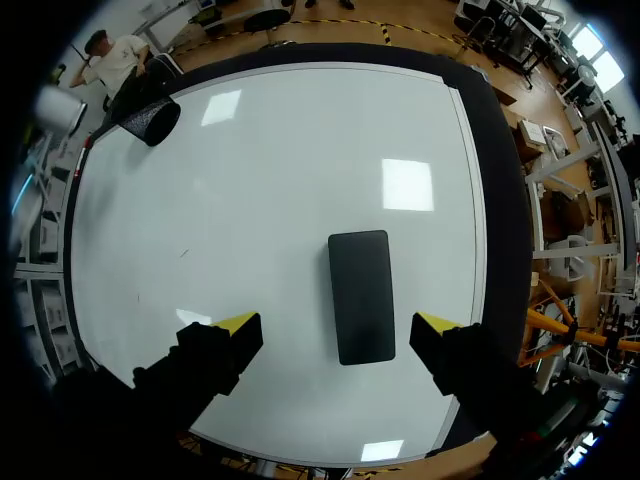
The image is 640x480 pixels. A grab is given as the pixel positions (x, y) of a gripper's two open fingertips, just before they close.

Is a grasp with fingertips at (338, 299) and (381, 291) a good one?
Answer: No

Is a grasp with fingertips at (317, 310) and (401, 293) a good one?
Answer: Yes

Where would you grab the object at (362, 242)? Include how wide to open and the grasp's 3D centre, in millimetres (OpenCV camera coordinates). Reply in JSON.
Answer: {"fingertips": [[321, 299], [396, 290]], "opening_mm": 68, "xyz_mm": [25, 49, 182]}

